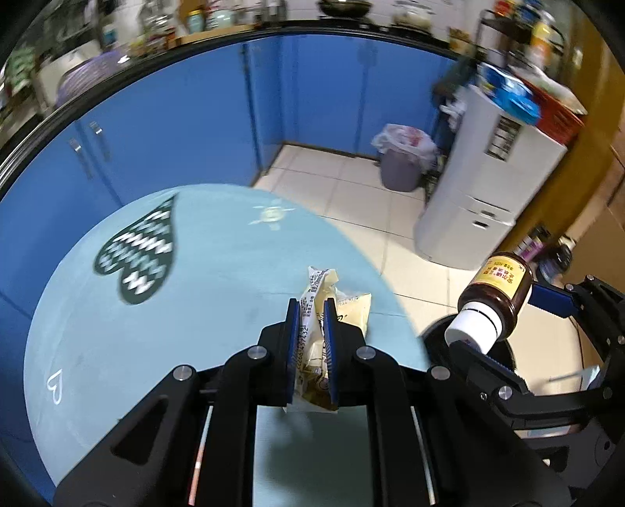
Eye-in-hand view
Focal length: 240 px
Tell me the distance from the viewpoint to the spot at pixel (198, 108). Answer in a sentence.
The distance between the lens and the spot at pixel (198, 108) is 63.4 cm.

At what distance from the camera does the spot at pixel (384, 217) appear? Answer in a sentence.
The spot at pixel (384, 217) is at a depth of 111.7 cm.

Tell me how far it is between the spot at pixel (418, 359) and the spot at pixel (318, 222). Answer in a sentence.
The Euclidean distance from the spot at pixel (418, 359) to the spot at pixel (318, 222) measures 17.4 cm.

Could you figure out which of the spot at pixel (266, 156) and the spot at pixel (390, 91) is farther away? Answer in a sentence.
Between the spot at pixel (266, 156) and the spot at pixel (390, 91), the object deeper in the scene is the spot at pixel (266, 156).

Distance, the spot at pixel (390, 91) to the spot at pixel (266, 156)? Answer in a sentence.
Taking depth into account, the spot at pixel (390, 91) and the spot at pixel (266, 156) are 76.1 cm apart.

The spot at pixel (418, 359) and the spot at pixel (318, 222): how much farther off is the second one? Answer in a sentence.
The front-to-back separation from the spot at pixel (418, 359) back to the spot at pixel (318, 222) is 9.0 cm.

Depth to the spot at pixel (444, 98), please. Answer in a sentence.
In camera coordinates, the spot at pixel (444, 98) has a depth of 86.9 cm.

